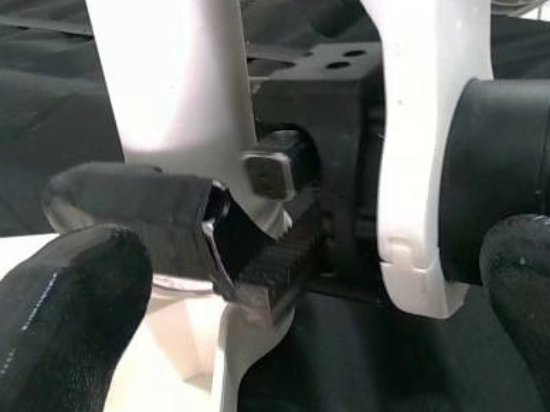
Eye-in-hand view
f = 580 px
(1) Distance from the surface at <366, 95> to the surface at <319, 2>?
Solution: 2.1 cm.
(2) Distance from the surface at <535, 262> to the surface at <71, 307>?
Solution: 6.3 cm.
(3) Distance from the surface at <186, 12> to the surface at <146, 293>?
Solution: 6.1 cm.
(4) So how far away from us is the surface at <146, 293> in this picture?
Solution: 9.8 cm.
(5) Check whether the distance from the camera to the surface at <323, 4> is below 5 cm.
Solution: No.
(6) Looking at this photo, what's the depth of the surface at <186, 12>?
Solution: 12.3 cm.
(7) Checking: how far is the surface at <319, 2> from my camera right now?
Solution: 10.4 cm.
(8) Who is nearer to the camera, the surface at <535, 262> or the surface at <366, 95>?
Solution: The surface at <535, 262>.
